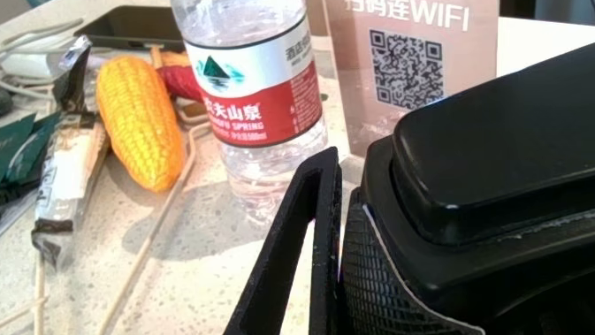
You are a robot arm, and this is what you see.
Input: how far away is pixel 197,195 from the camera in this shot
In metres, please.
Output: 0.380
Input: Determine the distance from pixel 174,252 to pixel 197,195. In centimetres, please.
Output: 4.9
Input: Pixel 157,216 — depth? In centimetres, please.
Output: 37.1
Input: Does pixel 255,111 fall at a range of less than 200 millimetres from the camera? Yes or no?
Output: no
